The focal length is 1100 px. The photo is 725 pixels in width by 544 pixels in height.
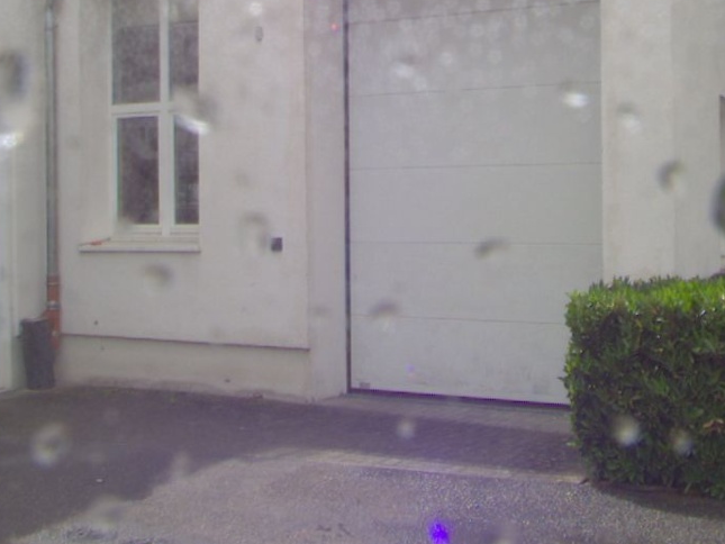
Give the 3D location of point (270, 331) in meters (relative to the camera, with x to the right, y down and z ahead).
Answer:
(-0.77, 0.46, 9.21)

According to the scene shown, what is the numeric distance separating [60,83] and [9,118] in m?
0.57

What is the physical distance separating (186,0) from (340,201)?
97.1 inches

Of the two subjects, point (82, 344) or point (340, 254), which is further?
point (82, 344)

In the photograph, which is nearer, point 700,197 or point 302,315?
point 700,197

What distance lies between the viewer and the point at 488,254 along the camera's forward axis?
905 centimetres

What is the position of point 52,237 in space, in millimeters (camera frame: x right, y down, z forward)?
(-2837, -309, 10089)

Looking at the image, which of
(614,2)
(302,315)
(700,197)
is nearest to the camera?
(614,2)

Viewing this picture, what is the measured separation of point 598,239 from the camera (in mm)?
8619

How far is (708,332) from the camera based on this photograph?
5.79 metres

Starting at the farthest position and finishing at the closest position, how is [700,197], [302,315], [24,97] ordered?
[24,97] → [302,315] → [700,197]

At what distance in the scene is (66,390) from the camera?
9858 millimetres

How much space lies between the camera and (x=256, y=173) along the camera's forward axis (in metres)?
9.16

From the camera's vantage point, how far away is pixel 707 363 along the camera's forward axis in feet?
18.5

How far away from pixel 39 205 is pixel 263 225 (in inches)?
94.4

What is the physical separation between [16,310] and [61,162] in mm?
1354

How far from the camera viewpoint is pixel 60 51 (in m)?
10.1

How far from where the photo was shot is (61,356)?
10299 mm

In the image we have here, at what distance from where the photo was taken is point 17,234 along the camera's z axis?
32.7 feet

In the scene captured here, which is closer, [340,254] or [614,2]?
[614,2]

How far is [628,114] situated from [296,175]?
2.74 m

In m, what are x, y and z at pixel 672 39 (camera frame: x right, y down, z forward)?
(2.14, -1.55, 7.56)

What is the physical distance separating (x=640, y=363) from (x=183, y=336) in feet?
16.0
